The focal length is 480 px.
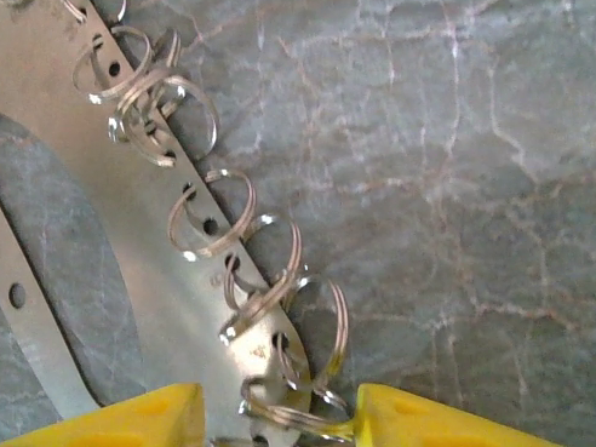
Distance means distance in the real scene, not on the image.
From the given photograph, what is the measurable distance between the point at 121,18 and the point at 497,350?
0.119 m

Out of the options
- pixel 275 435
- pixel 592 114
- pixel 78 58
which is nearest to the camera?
pixel 592 114

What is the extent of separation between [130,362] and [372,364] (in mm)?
65

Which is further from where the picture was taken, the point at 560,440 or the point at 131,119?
the point at 131,119

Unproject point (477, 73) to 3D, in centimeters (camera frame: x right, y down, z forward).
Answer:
(3.3, -2.8, 8.8)

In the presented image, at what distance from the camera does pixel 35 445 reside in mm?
65

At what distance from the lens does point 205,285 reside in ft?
0.364

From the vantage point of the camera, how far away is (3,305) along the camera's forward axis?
142mm

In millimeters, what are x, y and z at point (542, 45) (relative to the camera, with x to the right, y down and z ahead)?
(43, -31, 84)

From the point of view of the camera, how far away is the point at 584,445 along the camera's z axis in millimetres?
81

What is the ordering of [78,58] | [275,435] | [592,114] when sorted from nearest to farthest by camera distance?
[592,114], [275,435], [78,58]

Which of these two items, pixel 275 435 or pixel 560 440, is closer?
pixel 560 440

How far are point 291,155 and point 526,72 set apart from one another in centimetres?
4.7

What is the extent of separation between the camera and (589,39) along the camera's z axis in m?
0.081

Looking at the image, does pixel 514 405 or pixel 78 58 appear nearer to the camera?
pixel 514 405

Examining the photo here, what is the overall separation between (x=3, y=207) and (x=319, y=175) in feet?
0.346

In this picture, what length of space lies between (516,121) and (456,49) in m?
0.018

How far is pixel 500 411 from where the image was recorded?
0.086 m

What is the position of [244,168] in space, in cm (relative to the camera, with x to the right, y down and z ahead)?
(-1.2, -1.2, 10.8)

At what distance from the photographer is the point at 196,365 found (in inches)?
4.41

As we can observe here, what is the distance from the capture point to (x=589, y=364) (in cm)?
8.1

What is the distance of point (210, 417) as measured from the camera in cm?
11.0
